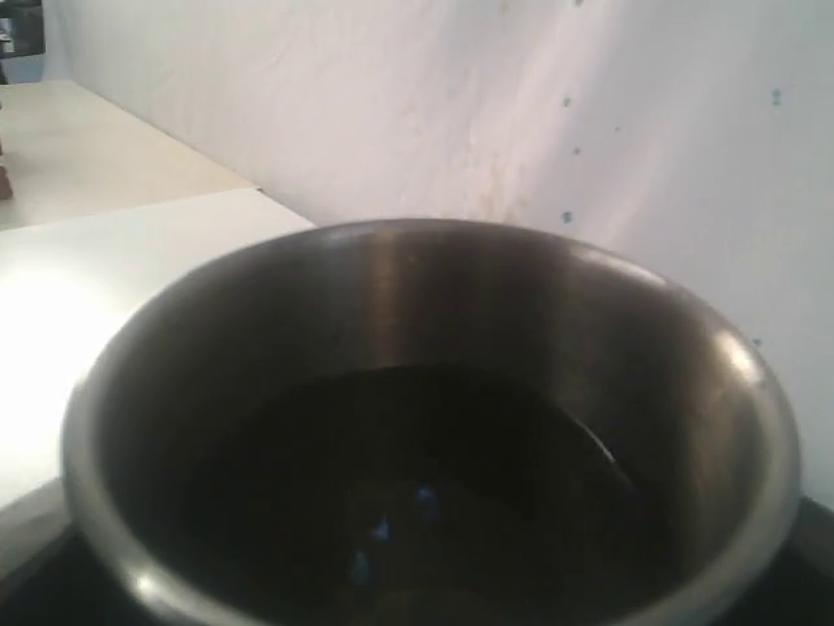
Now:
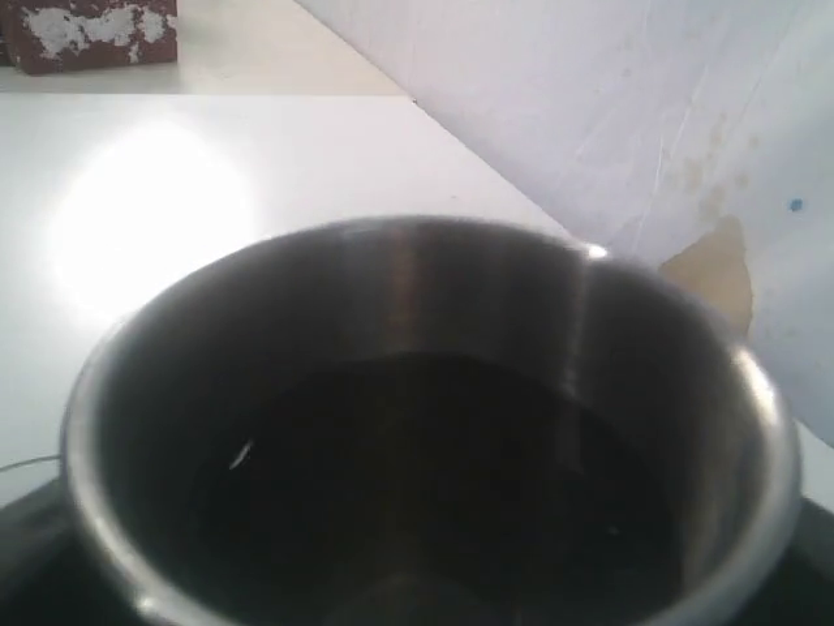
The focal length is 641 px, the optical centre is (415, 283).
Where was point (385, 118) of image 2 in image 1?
[230, 210]
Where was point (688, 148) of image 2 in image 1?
[478, 185]
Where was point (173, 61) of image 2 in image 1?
[10, 197]
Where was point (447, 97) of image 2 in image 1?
[285, 179]
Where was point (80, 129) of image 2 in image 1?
out of view
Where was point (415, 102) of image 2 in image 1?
[260, 189]
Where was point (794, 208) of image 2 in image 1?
[566, 219]
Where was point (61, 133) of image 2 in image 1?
out of view
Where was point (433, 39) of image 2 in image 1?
[261, 130]
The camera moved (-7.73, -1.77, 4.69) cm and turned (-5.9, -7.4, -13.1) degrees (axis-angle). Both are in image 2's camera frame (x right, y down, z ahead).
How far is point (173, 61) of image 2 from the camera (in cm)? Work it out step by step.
Match in image 1: (10, 197)
Lens distortion: small
Without the rotation = (10, 197) rotated by (5.9, 7.4, 13.1) degrees = (144, 60)
Disparity in x = 144 - 173 = -29 px
Pixels from centre = 144 - 415 = -271 px
Depth = (focal length × move right - pixels from centre × move ahead) / disparity = (641 × (-7.73) - (-271) × 4.69) / (-29) = (-4954.93 - (-1270.99)) / (-29) = -3683.94 / (-29) = 127.0 cm
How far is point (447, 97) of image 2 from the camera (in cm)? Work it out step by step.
Match in image 1: (285, 179)
Lens distortion: small
Without the rotation = (285, 179) rotated by (5.9, 7.4, 13.1) degrees = (401, 95)
Disparity in x = 401 - 447 = -46 px
Pixels from centre = 401 - 415 = -14 px
Depth = (focal length × move right - pixels from centre × move ahead) / disparity = (641 × (-7.73) - (-14) × 4.69) / (-46) = (-4954.93 - (-65.66)) / (-46) = -4889.27 / (-46) = 106.3 cm
